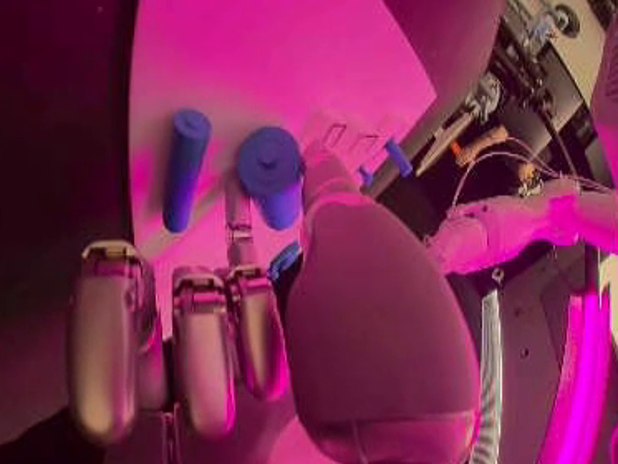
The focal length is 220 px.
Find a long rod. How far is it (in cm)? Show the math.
Position in the image: (186, 168)
Edges: (178, 232), (193, 110)
Span in pixels = sqrt((193 - 178)**2 + (232 - 110)**2) = 123 px
Real span ~ 4.8 cm
Distance from the camera = focal length * real span / span in pixels = 220 * 4.8 / 123 = 8.6 cm
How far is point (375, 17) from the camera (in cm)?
10.0
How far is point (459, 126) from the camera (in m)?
1.191
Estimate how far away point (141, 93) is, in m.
0.063
